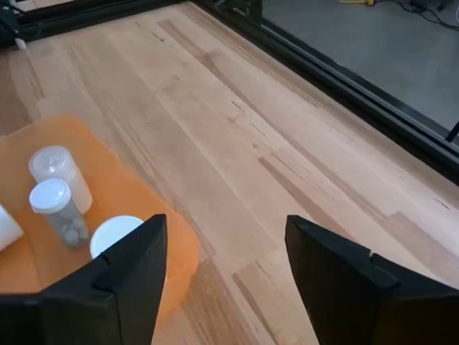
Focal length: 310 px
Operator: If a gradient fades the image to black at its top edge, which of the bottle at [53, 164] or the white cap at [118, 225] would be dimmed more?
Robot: The bottle.
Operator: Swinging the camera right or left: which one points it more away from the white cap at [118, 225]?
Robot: Right.
